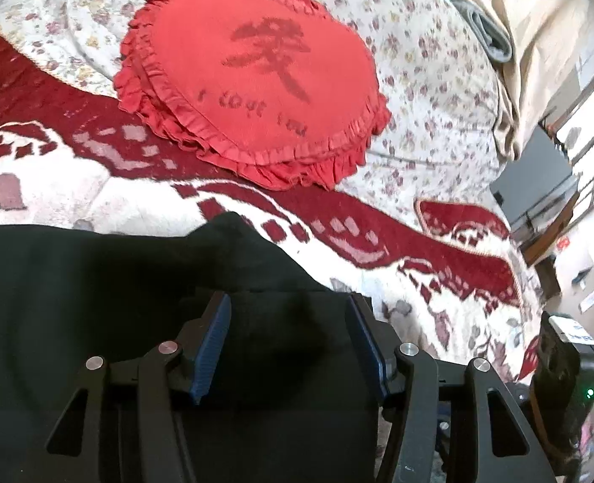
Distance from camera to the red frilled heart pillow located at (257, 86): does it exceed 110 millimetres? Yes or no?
Yes.

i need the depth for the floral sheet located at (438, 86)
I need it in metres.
About 0.508 metres.

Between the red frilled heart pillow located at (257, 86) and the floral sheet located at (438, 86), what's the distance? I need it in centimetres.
Close to 53.2 centimetres.

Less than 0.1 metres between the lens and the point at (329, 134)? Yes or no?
No.

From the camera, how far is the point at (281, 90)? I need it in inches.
Roughly 10.4 inches.

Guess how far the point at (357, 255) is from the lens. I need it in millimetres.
It's about 286 millimetres away.

